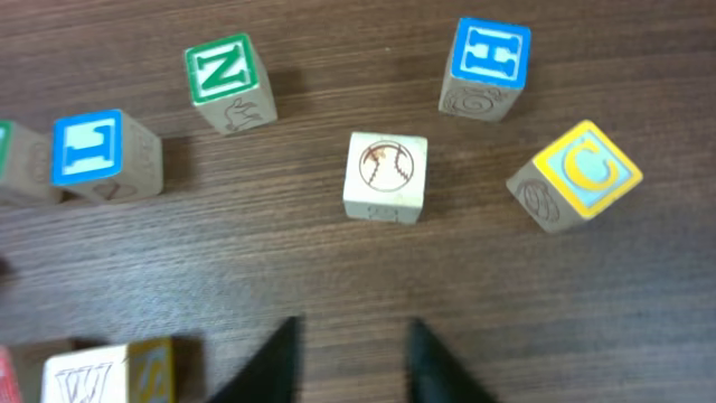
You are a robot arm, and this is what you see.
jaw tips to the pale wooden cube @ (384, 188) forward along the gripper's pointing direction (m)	0.058
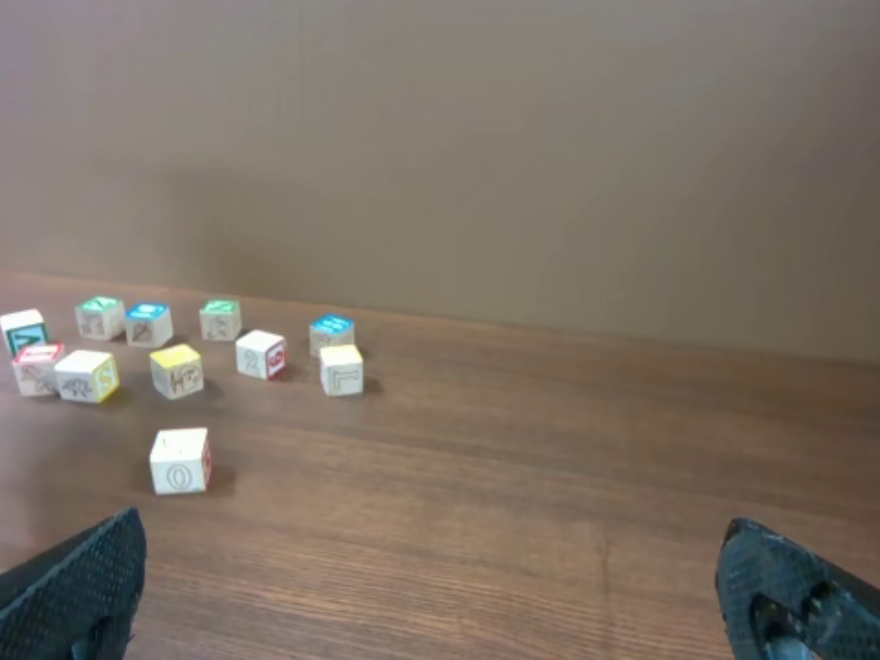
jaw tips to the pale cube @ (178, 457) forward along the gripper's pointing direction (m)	0.221
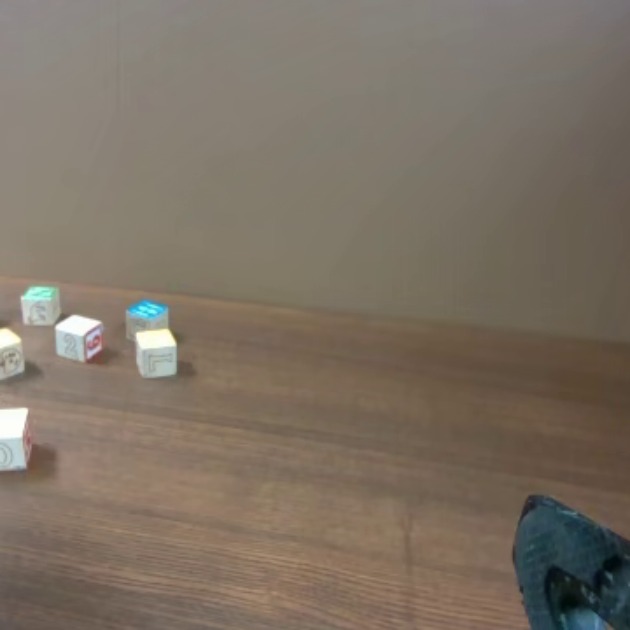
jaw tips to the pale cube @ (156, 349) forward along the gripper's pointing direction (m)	0.352
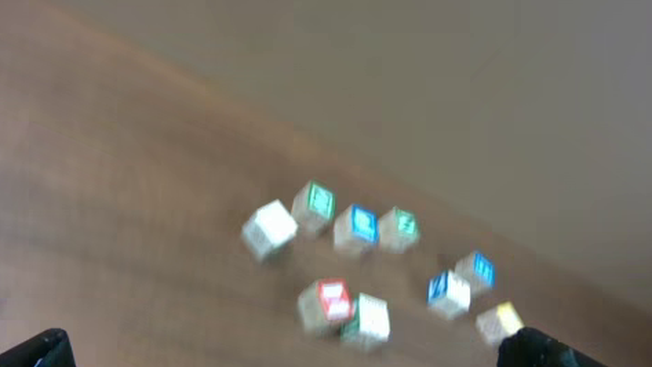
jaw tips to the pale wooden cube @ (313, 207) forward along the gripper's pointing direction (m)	0.296
